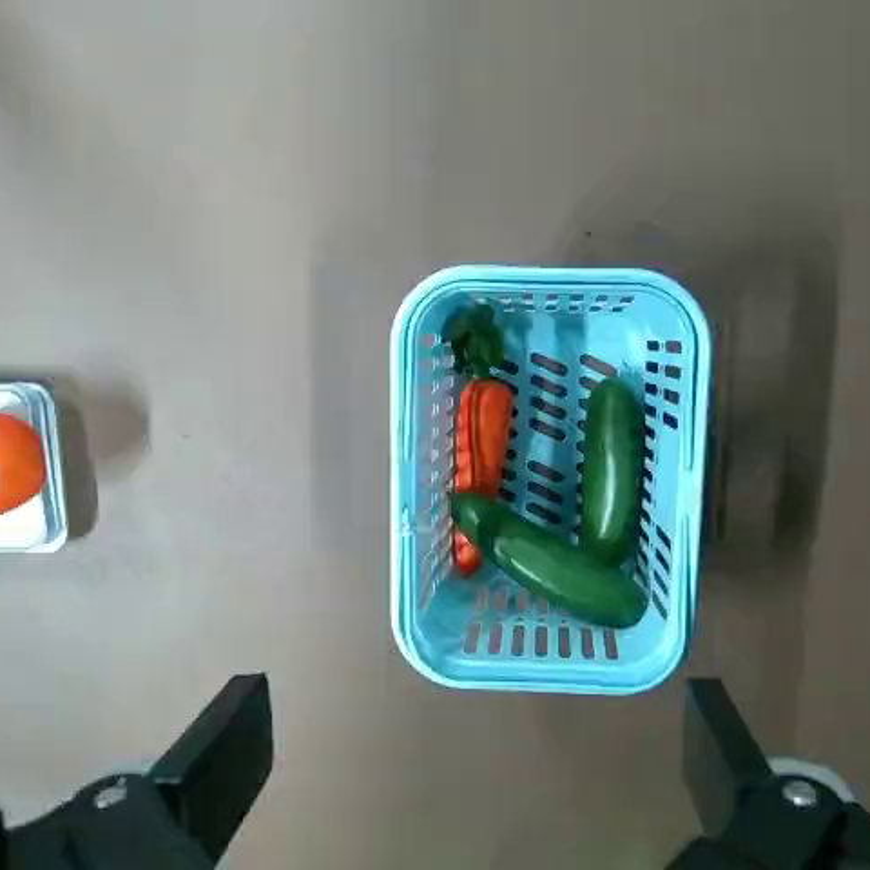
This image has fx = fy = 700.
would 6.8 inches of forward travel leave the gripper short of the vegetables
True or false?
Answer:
true
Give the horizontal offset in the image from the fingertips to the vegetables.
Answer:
right by 3.0 inches
